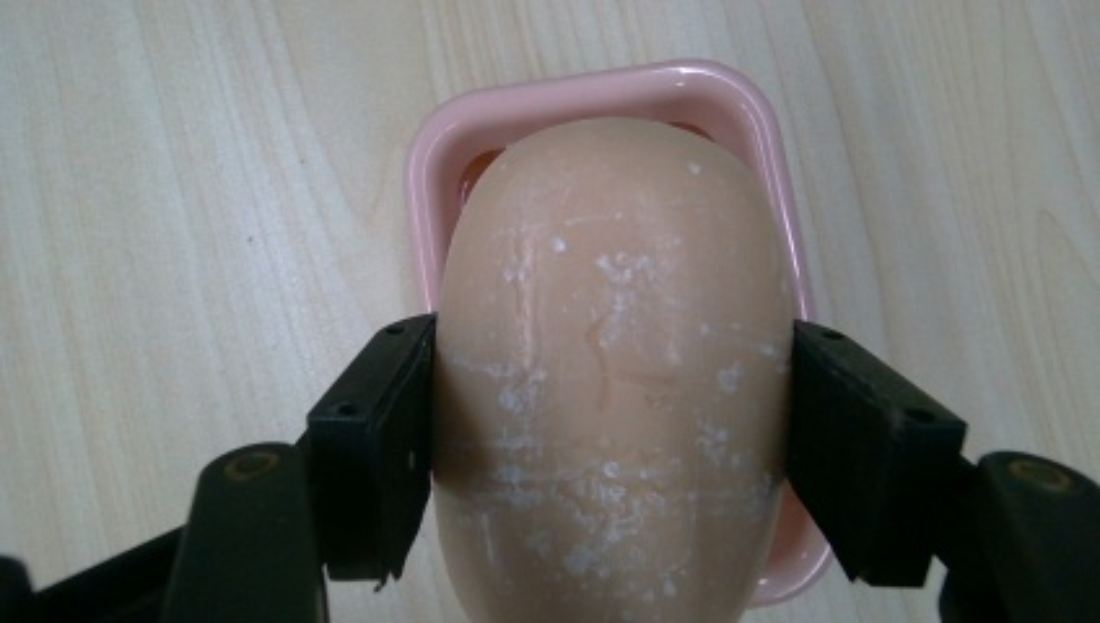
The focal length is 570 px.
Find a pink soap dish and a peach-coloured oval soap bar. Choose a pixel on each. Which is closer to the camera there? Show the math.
Pink soap dish: at (693, 94), depth ~ 12.7 cm
Peach-coloured oval soap bar: at (616, 305), depth ~ 7.0 cm
Comparison: 7.0 < 12.7
Closer: peach-coloured oval soap bar
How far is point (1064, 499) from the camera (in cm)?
5.9
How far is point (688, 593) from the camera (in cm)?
7.2
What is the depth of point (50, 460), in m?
0.153
